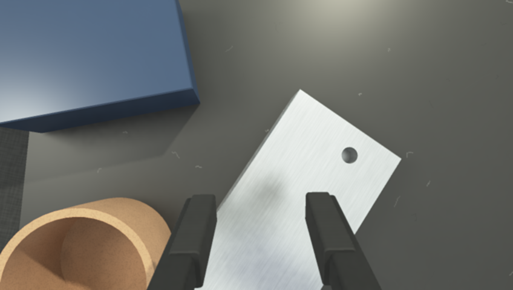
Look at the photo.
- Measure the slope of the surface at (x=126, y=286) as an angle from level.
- 0 degrees.
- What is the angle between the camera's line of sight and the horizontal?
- 84 degrees.
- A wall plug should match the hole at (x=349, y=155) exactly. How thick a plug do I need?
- 12 millimeters.
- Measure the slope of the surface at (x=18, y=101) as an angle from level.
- 0 degrees.
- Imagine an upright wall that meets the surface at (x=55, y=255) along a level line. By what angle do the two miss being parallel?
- 2 degrees.
